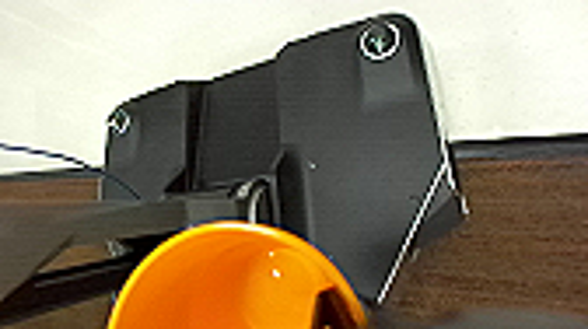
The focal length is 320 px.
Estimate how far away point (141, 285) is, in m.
0.138
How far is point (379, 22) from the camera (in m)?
0.460
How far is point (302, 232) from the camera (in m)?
0.434
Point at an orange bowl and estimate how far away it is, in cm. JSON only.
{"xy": [232, 281], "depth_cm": 16.1}
